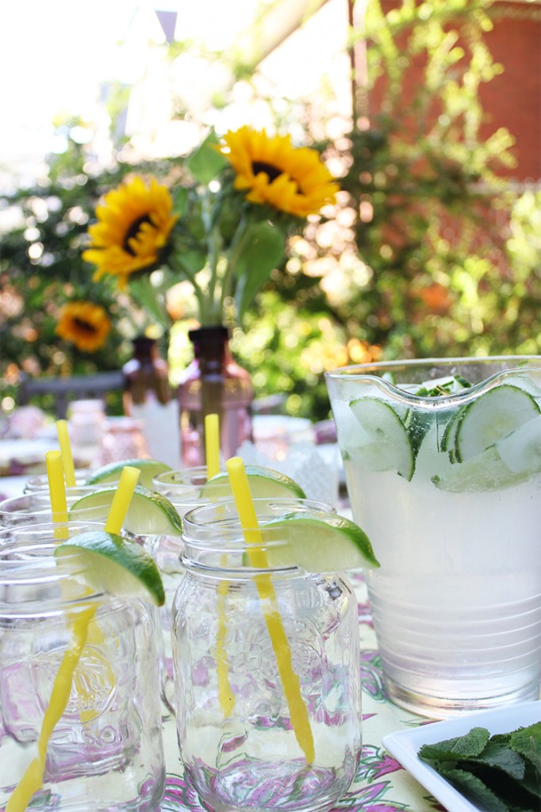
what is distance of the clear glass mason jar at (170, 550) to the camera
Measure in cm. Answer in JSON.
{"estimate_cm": 76.7}
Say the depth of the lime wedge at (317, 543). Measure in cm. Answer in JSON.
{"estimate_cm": 58.7}
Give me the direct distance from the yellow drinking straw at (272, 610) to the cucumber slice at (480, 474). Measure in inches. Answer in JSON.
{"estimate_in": 5.2}
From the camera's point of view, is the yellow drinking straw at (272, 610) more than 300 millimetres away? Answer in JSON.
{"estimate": true}
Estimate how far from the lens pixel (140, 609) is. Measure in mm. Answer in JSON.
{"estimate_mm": 610}
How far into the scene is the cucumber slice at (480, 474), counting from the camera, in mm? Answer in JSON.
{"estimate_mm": 642}
